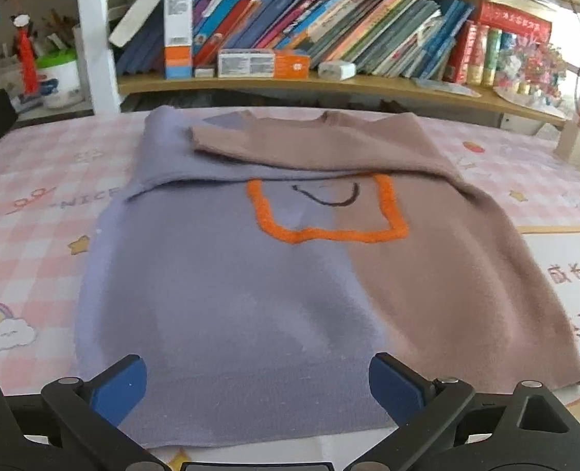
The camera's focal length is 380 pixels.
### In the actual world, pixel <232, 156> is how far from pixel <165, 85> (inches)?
10.9in

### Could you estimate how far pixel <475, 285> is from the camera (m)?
0.275m

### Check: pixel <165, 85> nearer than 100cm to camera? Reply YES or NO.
YES

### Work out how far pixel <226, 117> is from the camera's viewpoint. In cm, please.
49.0cm

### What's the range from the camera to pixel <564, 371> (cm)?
21.1cm

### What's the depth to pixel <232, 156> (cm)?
38.0cm

